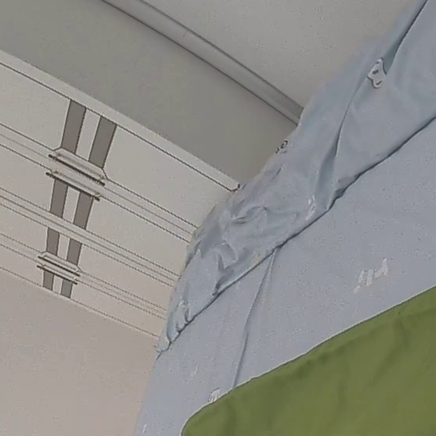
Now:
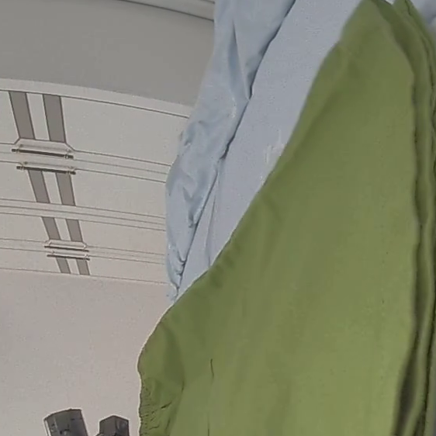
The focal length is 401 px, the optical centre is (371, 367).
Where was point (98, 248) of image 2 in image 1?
[91, 277]
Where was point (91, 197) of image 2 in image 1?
[105, 228]
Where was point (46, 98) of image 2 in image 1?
[103, 121]
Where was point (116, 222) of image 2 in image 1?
[119, 259]
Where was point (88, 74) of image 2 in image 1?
[150, 116]
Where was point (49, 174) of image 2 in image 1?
[73, 191]
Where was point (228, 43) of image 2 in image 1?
[323, 153]
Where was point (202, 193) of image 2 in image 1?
[240, 269]
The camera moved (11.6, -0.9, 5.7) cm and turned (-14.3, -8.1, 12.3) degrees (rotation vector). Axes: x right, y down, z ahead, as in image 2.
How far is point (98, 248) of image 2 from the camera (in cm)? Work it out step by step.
In image 1: (91, 277)
Lens distortion: too large to triangulate
Estimated depth ≈ 187.6 cm
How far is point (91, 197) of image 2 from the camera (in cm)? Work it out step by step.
In image 1: (105, 228)
Lens distortion: too large to triangulate
Estimated depth ≈ 145.1 cm
